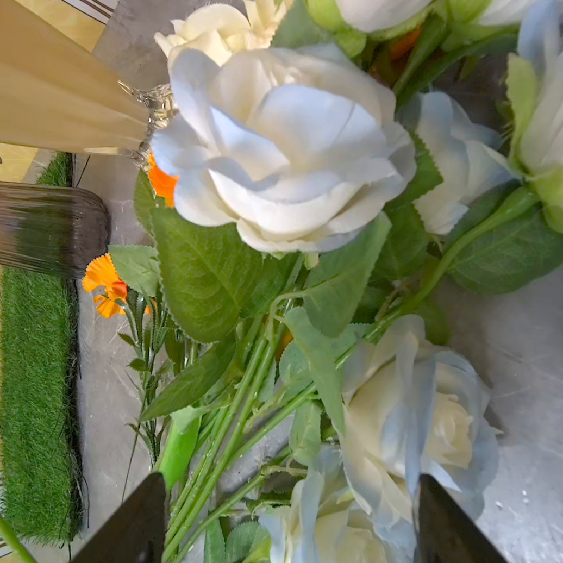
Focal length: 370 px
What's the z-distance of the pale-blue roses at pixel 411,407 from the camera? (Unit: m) 0.136 metres
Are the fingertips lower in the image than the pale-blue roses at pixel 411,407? yes
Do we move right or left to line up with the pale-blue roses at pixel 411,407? right
